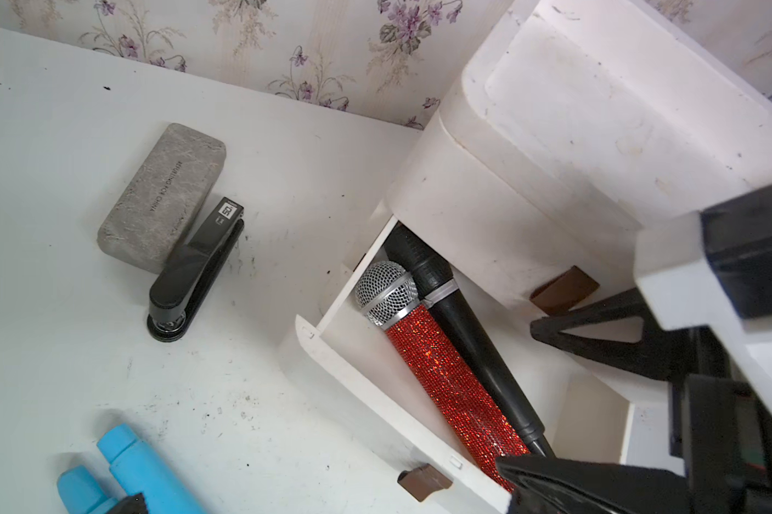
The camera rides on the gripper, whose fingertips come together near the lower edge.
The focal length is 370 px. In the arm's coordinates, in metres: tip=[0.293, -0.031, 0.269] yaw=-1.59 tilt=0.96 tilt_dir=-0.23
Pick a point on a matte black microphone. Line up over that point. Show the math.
Matte black microphone: at (409, 251)
Where the gripper would land: (245, 503)
Offset right in the picture ≈ 0.107 m
Offset up in the picture ≈ 0.179 m
Picture right, in the arm's axes = (cos(yaw), sin(yaw)) = (cos(-1.59), sin(-1.59)) = (-0.019, -1.000)
Picture up, in the arm's axes = (-sin(yaw), cos(yaw)) = (1.000, -0.019)
Move = offset right * picture right + offset up * picture up = 0.107 * (-0.019, -1.000) + 0.179 * (1.000, -0.019) = (0.177, -0.110) m
Goal = tip + move = (0.293, -0.031) + (0.177, -0.110) = (0.470, -0.141) m
Distance to move = sqrt(0.177^2 + (-0.110)^2) = 0.208 m
Lined up to begin with (within 0.02 m)? 0.208 >= 0.02, so no
